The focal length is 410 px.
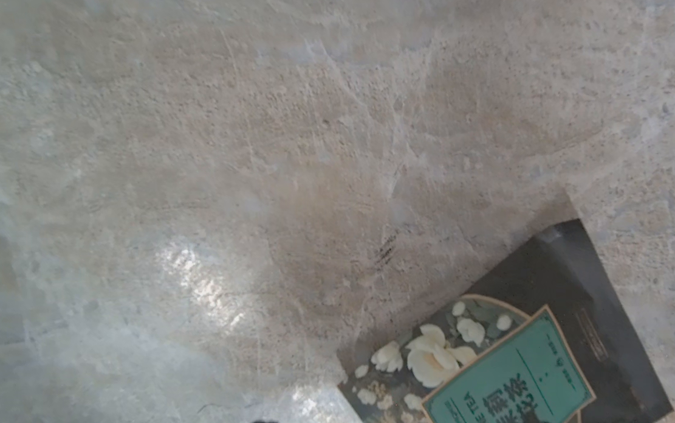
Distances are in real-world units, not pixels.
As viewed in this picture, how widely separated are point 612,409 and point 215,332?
5.14 inches

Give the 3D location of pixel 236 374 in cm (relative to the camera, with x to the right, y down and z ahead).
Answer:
(-2.9, 4.5, 12.8)

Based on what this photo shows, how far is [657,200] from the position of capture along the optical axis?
119mm

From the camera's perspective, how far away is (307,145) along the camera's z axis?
0.120 metres

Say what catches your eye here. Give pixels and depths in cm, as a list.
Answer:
- green-labelled tea bag [505,378]: 12.4 cm

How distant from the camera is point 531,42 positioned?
0.376ft

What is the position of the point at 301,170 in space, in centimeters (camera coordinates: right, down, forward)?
(-1.0, -1.1, 12.0)

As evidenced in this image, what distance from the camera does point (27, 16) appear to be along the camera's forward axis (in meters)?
0.118

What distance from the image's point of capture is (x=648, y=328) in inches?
4.88

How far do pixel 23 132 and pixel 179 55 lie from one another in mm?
44

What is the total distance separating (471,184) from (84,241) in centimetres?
11.0

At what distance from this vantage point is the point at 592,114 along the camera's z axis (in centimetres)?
11.6

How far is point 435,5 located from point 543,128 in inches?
1.88

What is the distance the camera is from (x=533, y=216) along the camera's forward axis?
120mm

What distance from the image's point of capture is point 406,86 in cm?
11.7
